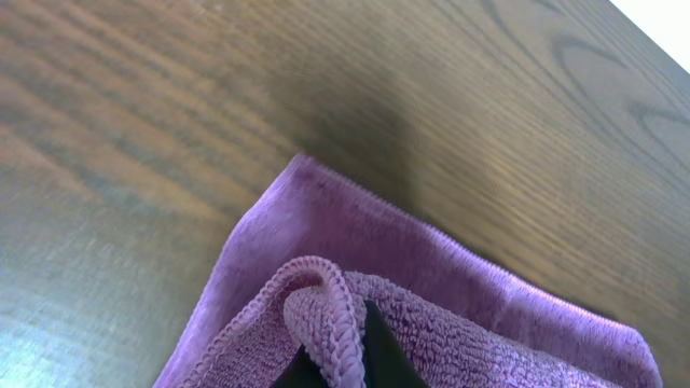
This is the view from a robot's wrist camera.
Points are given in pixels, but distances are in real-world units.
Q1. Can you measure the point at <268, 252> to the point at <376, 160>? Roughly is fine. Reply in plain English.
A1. A string stretched from the point at <268, 252> to the point at <376, 160> would measure 8 cm.

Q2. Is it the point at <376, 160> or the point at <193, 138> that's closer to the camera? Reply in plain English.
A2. Comparing the point at <376, 160> with the point at <193, 138>, the nearer to the camera is the point at <193, 138>.

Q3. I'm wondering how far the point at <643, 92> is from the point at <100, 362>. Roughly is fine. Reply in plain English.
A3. The distance from the point at <100, 362> to the point at <643, 92> is 44 cm.

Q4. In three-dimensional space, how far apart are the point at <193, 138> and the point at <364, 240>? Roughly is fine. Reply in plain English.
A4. As the crow flies, the point at <193, 138> to the point at <364, 240> is 9 cm.

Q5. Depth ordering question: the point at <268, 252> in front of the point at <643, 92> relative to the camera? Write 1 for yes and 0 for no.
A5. 1

